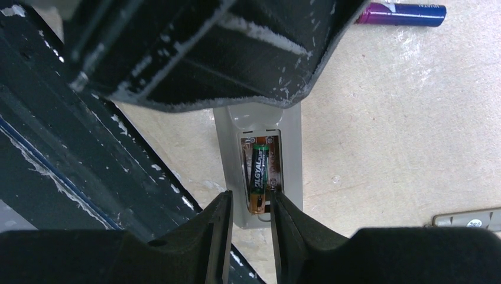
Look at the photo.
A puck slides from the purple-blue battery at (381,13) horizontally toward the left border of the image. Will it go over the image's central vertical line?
yes

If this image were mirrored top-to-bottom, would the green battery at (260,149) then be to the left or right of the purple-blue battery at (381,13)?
left

